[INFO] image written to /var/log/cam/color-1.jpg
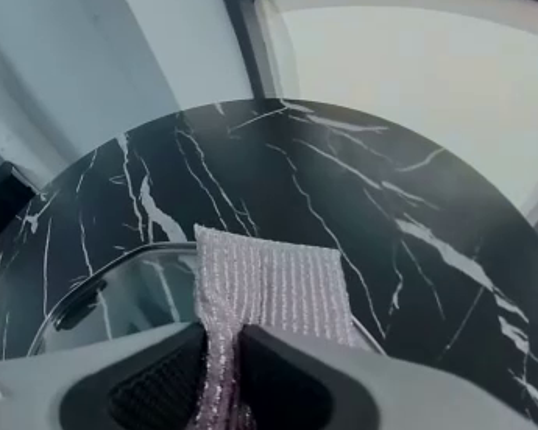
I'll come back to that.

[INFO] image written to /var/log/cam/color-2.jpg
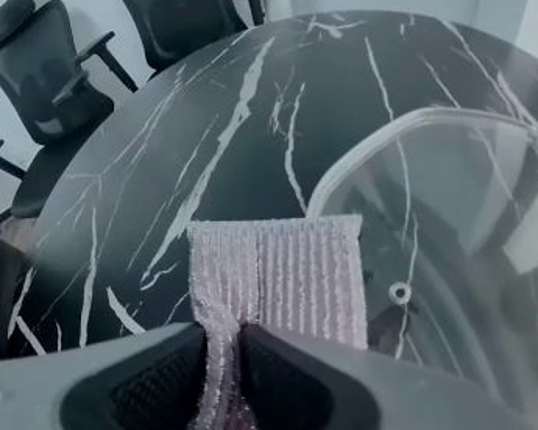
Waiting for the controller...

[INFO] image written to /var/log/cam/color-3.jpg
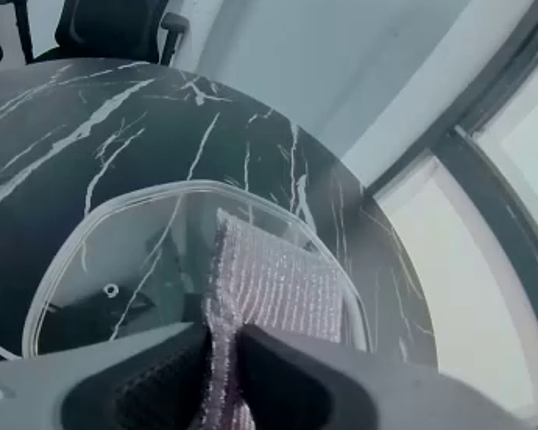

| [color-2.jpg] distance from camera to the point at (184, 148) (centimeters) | 21.3 |
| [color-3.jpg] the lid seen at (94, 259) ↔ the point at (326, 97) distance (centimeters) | 59.3 |
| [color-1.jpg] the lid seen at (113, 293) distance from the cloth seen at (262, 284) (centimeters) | 15.4 |
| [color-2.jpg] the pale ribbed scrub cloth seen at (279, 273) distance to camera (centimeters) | 12.2 |
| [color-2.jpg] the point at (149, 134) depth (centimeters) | 23.8 |
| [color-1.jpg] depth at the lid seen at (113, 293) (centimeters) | 17.9 |
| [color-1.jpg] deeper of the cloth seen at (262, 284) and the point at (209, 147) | point at (209, 147) |
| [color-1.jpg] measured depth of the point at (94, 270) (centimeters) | 19.9 |
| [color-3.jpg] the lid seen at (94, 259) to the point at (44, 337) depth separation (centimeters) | 4.9 |
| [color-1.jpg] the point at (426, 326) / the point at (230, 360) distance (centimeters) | 12.1 |
